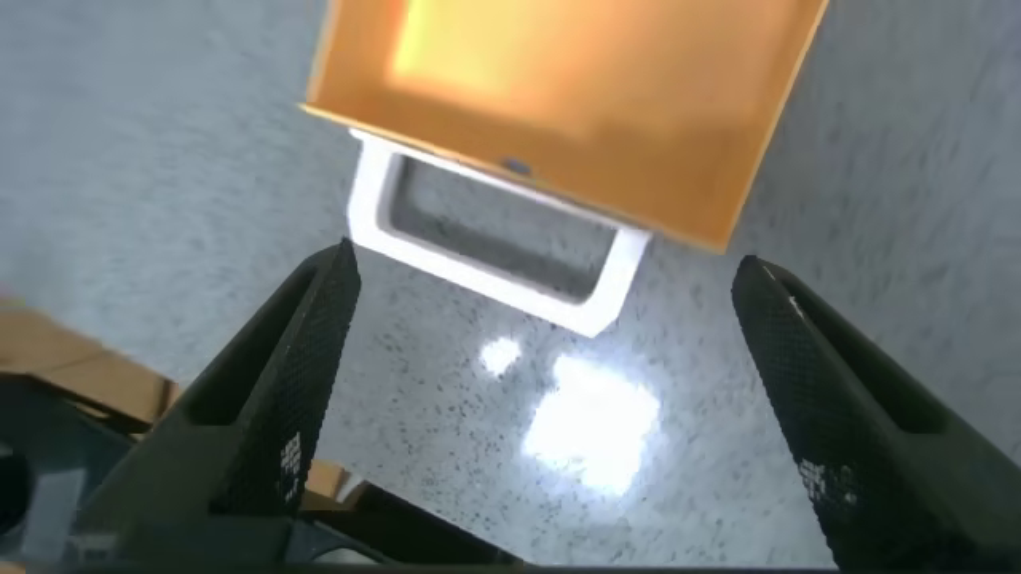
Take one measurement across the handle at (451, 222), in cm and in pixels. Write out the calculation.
Real span: about 14.6 cm
Edge pixels: (353, 187), (629, 287)
Span in pixels = sqrt((629 - 353)^2 + (287 - 187)^2) = 294 px
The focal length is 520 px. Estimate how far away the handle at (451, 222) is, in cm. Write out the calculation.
Distance = focal length * real span / span in pixels = 520 * 14.6 / 294 = 25.8 cm
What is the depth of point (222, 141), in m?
0.321
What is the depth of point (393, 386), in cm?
31.4
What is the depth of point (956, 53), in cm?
22.8
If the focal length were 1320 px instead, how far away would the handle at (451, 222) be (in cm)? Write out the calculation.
Distance = focal length * real span / span in pixels = 1320 * 14.6 / 294 = 65.6 cm
